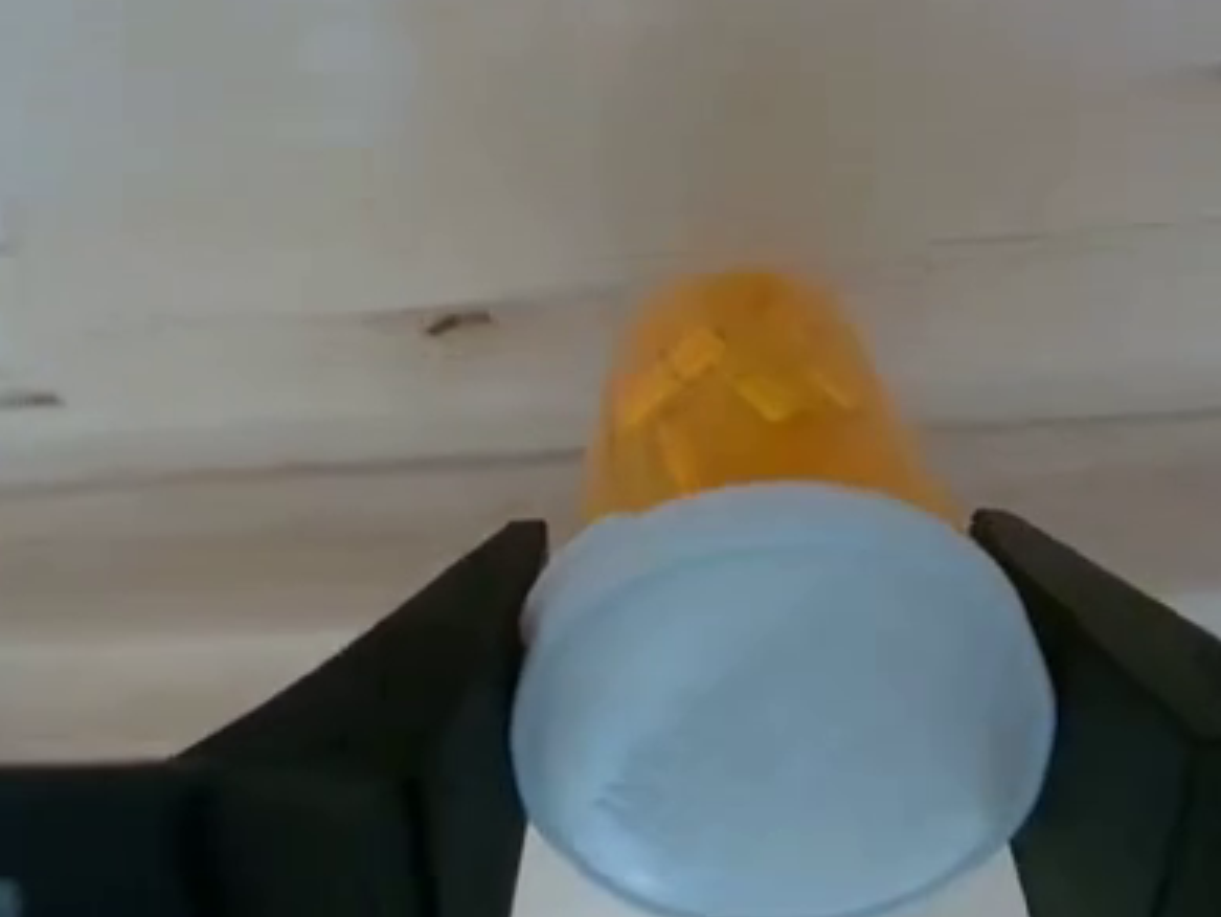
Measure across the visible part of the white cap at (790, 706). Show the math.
Real span ≈ 4.2 cm
Opposite edges: (516, 706), (1053, 706)
Span in the image = 1053 − 516 = 537 px
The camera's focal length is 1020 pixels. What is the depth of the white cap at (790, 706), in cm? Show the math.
Distance = focal length × real span ÷ span in the image = 1020 × 4.2 ÷ 537 = 8.0 cm
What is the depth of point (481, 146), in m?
0.149
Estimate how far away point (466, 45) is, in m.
0.143
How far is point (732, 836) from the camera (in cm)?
8.4
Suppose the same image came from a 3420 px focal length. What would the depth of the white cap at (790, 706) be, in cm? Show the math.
Distance = focal length × real span ÷ span in the image = 3420 × 4.2 ÷ 537 = 26.7 cm
